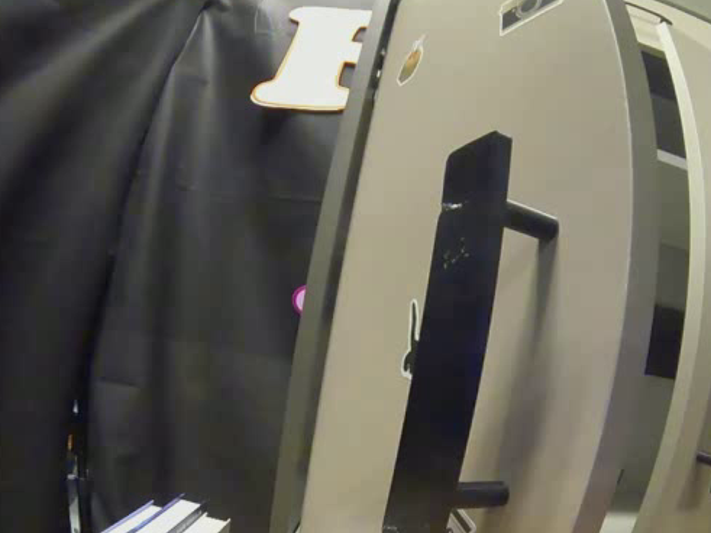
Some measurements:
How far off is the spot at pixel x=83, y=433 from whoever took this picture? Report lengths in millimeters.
618 millimeters
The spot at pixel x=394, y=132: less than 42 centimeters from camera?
yes
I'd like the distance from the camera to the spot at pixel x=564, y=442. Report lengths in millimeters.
102 millimeters
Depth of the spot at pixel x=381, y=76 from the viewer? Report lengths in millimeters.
377 millimeters
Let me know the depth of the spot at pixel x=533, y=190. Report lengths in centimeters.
14.5 centimeters
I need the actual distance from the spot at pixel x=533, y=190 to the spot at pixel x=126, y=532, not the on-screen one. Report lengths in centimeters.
47.9 centimeters
